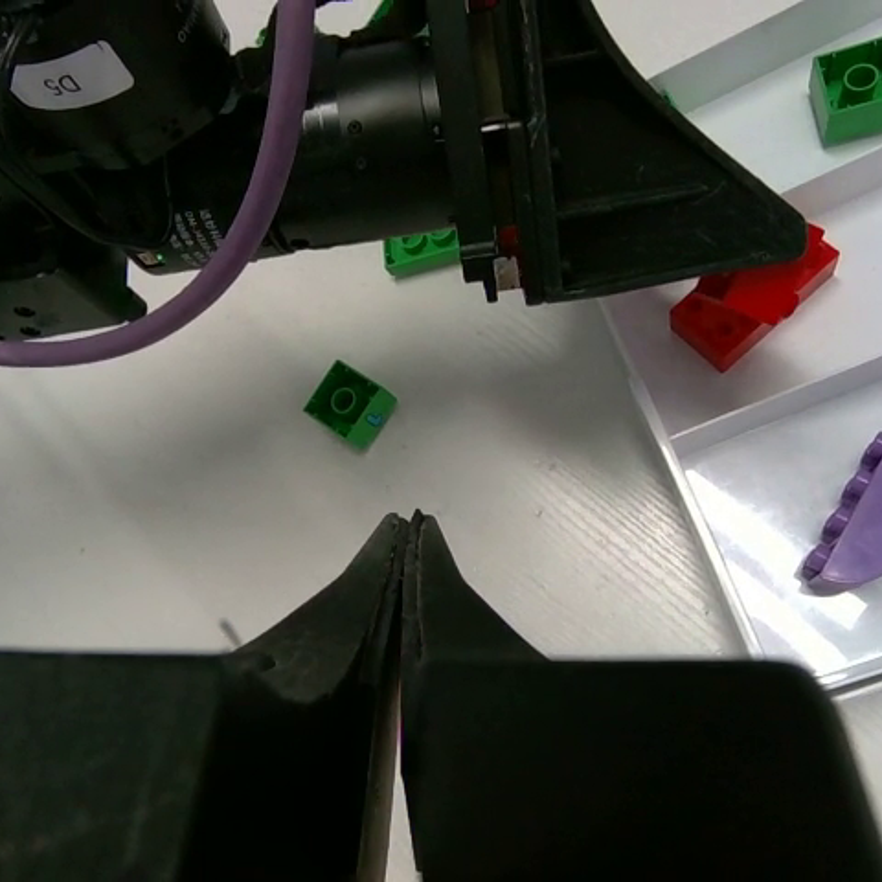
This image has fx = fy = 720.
Input: Tell me the along-axis distance from the gripper's tips to the small green brick near [350, 403]. Use centimeters.
Output: 17 cm
Input: The small green brick near [350, 403] right of the gripper? Yes or no?
Output: no
